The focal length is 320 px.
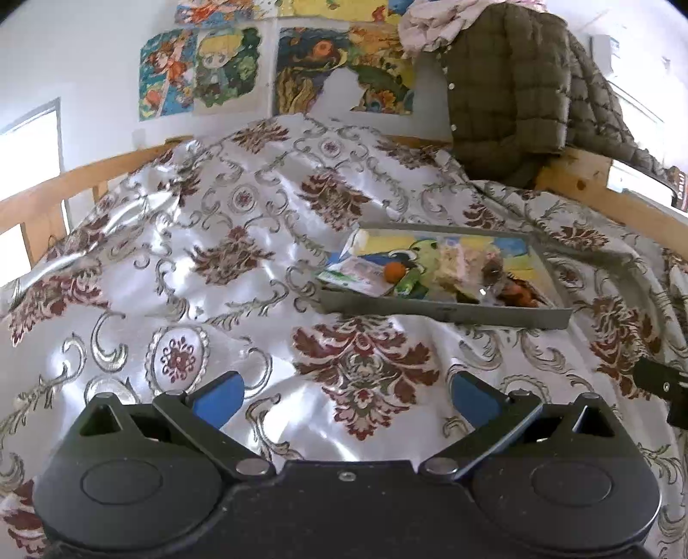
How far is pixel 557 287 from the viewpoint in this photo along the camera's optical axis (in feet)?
1.338

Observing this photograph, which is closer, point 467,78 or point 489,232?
point 489,232

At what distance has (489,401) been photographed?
3.92 inches

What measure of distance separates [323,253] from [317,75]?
830mm

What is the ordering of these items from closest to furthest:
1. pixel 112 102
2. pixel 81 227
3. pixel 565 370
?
pixel 565 370 → pixel 81 227 → pixel 112 102

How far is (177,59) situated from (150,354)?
3.984 feet

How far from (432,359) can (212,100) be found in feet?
3.857

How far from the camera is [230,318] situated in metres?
0.378

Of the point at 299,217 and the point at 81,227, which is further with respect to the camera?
the point at 299,217

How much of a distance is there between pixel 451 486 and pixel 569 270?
0.531m

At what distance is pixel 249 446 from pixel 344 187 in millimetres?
569

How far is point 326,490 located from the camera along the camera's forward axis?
0.053m

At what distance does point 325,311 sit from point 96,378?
29.9 cm

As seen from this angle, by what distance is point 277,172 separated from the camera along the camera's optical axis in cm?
69.5

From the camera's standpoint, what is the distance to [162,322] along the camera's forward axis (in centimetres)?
28.3

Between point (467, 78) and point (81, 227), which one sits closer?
point (81, 227)

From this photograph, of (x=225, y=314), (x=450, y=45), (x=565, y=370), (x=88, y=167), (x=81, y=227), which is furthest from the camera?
(x=450, y=45)

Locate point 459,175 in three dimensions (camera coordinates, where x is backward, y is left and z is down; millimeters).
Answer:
(-828, -318, -343)

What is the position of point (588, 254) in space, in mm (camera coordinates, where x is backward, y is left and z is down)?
(-425, -405, -70)

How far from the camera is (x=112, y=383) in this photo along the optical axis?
231 millimetres

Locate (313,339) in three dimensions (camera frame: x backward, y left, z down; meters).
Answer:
(-0.349, 0.038, 0.047)

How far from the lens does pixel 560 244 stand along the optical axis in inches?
19.12

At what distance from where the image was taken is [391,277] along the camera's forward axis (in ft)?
1.550
